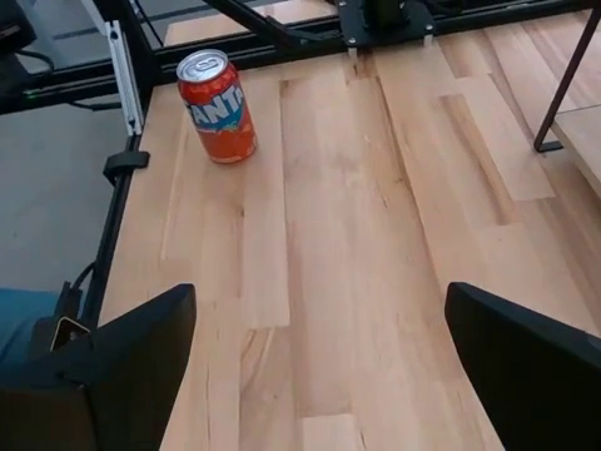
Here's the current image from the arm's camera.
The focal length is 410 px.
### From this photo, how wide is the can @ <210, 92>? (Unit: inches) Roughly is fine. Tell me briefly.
Width-wise, the can @ <210, 92> comes in at 2 in.

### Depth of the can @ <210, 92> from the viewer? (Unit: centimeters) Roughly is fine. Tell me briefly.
The distance from the camera to the can @ <210, 92> is 41 cm.

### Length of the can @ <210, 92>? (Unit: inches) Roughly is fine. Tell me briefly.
The actual length of the can @ <210, 92> is close to 5 in.

